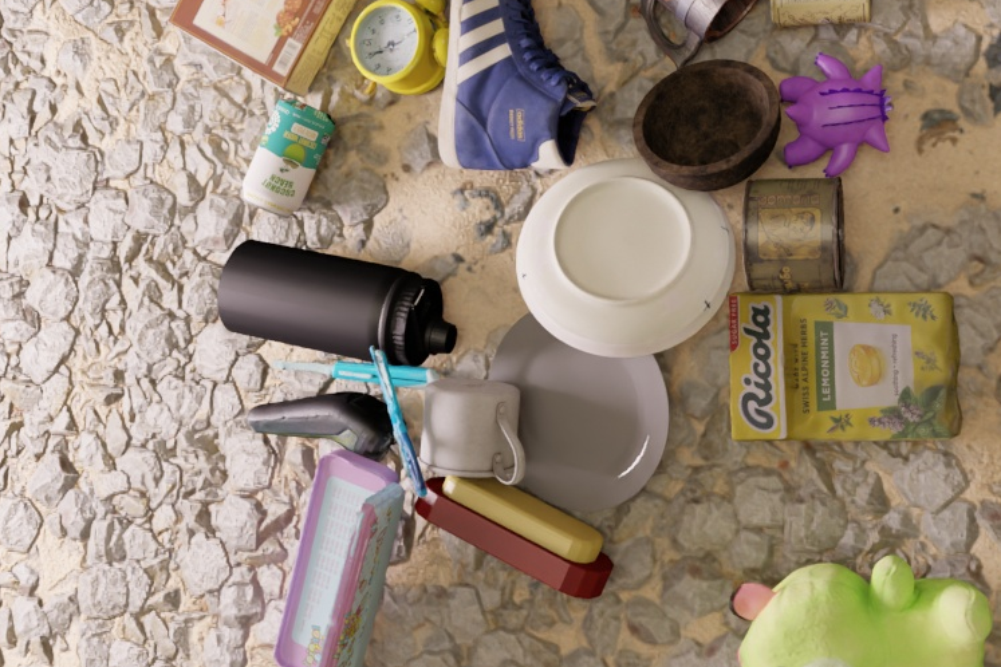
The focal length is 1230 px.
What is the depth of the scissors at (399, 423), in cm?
100.5
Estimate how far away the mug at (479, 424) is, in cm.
102.2
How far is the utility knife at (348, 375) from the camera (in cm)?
110.8
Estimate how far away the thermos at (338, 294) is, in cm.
107.4
